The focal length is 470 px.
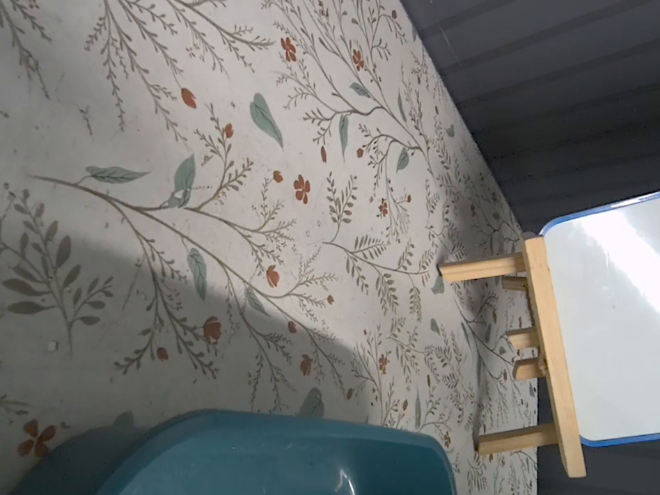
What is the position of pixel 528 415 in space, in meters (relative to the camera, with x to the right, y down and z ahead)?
(0.256, 0.210, 0.650)

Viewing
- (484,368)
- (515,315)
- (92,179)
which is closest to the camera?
(92,179)

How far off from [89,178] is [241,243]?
0.08m

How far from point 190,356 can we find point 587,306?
365 millimetres

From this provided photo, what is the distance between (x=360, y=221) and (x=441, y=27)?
0.27 meters

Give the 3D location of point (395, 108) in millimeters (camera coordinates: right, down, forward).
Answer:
(51, -107, 414)

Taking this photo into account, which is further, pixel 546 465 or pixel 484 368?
pixel 546 465

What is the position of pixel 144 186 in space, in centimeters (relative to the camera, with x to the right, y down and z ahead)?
(-7.9, -2.4, 19.0)

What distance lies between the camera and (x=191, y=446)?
18.9 cm

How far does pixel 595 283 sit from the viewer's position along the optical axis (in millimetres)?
431

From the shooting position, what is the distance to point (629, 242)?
1.384 ft

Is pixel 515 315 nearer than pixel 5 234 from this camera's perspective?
No

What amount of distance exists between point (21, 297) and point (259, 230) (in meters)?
0.13

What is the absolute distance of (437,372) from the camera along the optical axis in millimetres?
423

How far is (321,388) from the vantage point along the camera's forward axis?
0.28 metres

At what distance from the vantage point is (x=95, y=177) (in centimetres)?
17.2

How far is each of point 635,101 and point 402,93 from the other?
29.6cm

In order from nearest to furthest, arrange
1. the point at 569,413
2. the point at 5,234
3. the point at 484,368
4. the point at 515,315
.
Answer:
the point at 5,234 → the point at 569,413 → the point at 484,368 → the point at 515,315

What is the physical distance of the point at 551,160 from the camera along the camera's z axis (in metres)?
0.66

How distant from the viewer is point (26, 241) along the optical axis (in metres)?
0.15

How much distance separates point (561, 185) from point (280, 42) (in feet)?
1.76

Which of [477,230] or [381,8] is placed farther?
[477,230]

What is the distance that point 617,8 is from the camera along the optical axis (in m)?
0.48
